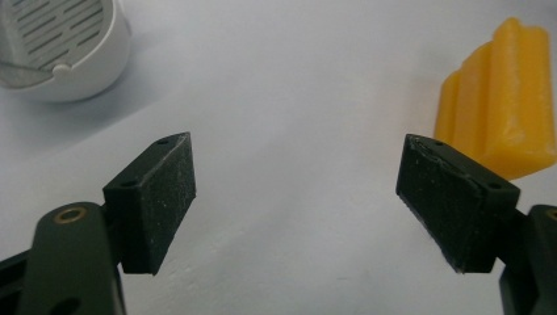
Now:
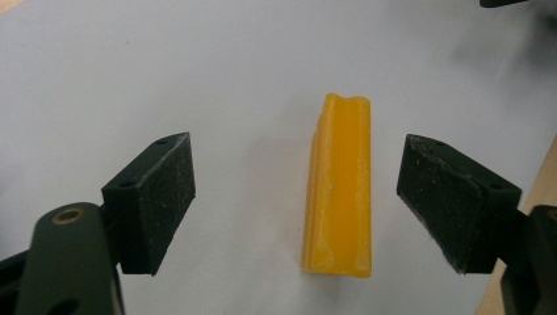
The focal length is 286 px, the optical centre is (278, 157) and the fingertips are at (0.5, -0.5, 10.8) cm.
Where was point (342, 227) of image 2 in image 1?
[528, 117]
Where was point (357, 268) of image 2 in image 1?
[546, 151]
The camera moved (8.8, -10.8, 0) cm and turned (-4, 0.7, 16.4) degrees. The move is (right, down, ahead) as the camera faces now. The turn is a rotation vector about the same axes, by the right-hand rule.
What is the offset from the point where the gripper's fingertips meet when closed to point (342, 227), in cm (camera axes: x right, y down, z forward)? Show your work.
Same point in image 1: (528, 117)
Lens distortion: small
With the camera's turn undone = (528, 117) rotated by (4, -0.7, -16.4) degrees = (503, 28)
Disparity in y = 28 − 227 = -199 px
Pixels from centre = 28 − 157 = -129 px
Depth = (focal length × move down − pixels from centre × move ahead) ÷ disparity = (286 × (-10.8) − (-129) × 0) ÷ (-199) = (-3088.8 − 0) ÷ (-199) = -3088.8 ÷ (-199) = 15.5 cm
Right of the camera = (x − centre x) × depth ÷ focal length = (342 − 278) × 15.5 ÷ 286 = 3.5 cm
Down from the camera = (y − centre y) × depth ÷ focal length = (227 − 157) × 15.5 ÷ 286 = 3.8 cm
Offset = (right, down, depth) − fingertips = (3.5, 3.8, 15.5) − (0.5, -0.5, 10.8) = (3.0, 4.3, 4.7) cm
Between the fingers? no
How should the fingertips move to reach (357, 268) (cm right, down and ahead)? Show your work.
Same point in image 1: (546, 151)
Lens distortion: small
With the camera's turn undone = (546, 151) rotated by (4, -0.7, -16.4) degrees = (528, 56)
Disparity in y = 56 − 268 = -212 px
Pixels from centre = 56 − 157 = -101 px
Depth = (focal length × move down − pixels from centre × move ahead) ÷ disparity = (286 × (-10.8) − (-101) × 0) ÷ (-212) = (-3088.8 − 0) ÷ (-212) = -3088.8 ÷ (-212) = 14.6 cm
Right of the camera = (x − centre x) × depth ÷ focal length = (357 − 278) × 14.6 ÷ 286 = 4.0 cm
Down from the camera = (y − centre y) × depth ÷ focal length = (268 − 157) × 14.6 ÷ 286 = 5.7 cm
Offset = (right, down, depth) − fingertips = (4.0, 5.7, 14.6) − (0.5, -0.5, 10.8) = (3.5, 6.2, 3.8) cm
Between the fingers? no
